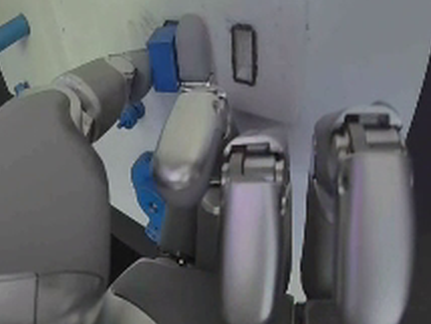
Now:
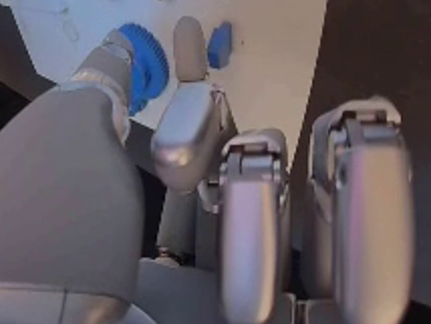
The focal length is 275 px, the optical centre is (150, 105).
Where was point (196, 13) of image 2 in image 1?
hidden
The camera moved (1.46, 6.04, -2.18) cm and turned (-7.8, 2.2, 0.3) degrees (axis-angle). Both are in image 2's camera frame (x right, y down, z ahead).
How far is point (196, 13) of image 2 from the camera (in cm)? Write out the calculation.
Match in image 1: hidden, so can't triangulate
Estimated depth ≈ 19.2 cm
